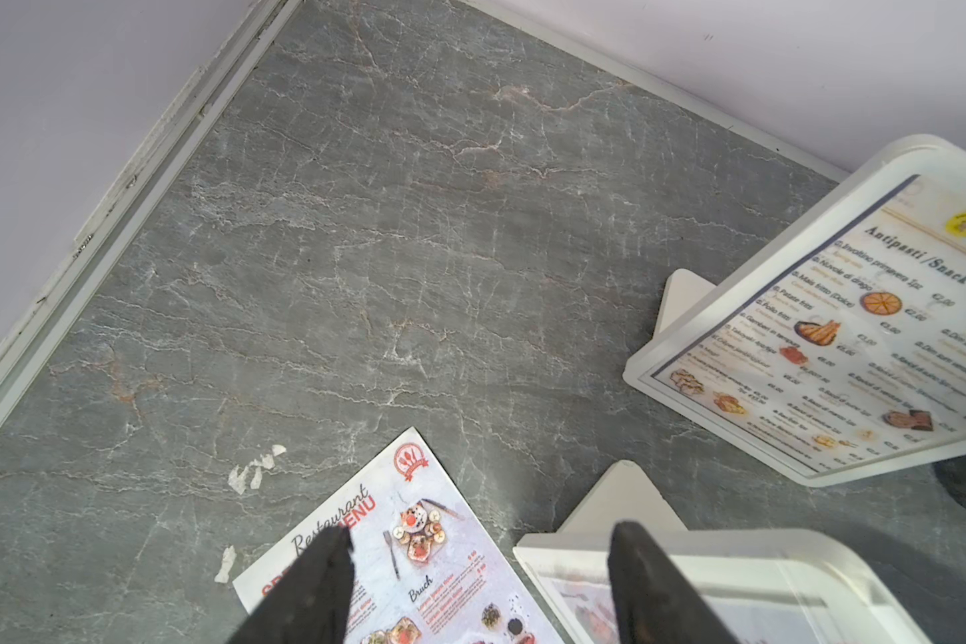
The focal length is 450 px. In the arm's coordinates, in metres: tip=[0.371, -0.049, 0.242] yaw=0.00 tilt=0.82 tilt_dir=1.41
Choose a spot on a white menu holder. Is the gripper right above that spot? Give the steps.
White menu holder: at (903, 341)
Where the gripper would land: (417, 493)
Gap right in the picture: about 0.239 m
Gap up in the picture: about 0.071 m
Picture right, in the arm's axes = (cos(yaw), sin(yaw)) = (cos(0.00), sin(0.00)) = (1.000, 0.000)
Picture up, in the arm's axes = (-sin(yaw), cos(yaw)) = (0.000, 1.000)
Move = gap right * picture right + gap up * picture up = 0.239 * (1.000, 0.000) + 0.071 * (0.000, 1.000) = (0.239, 0.071) m
New position = tip + move = (0.371, -0.049) + (0.239, 0.071) = (0.610, 0.022) m
Length of the move = sqrt(0.239^2 + 0.071^2) = 0.249 m
Lined up (within 0.02 m)? 0.249 >= 0.02, so no
